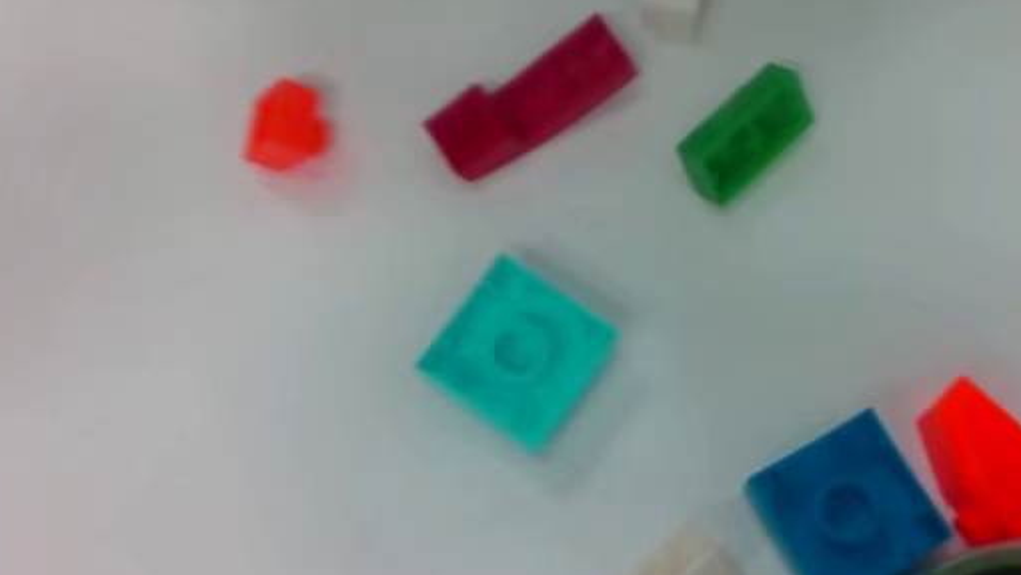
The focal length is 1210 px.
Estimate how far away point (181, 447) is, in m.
0.265
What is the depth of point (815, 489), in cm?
26.0
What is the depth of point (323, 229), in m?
0.282
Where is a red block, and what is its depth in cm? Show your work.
Pixel: (1003, 481)
Opposite edges: (951, 504), (1020, 426)
Apparent size = sqrt((1020 - 951)^2 + (504 - 426)^2) = 104 px
Real size: about 2.2 cm
Distance = focal length * real size / apparent size = 1210 * 2.2 / 104 = 25.6 cm
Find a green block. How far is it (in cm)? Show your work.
Pixel: (727, 153)
Opposite edges: (692, 184), (799, 87)
Apparent size = sqrt((799 - 692)^2 + (184 - 87)^2) = 144 px
Real size: about 3.4 cm
Distance = focal length * real size / apparent size = 1210 * 3.4 / 144 = 28.6 cm
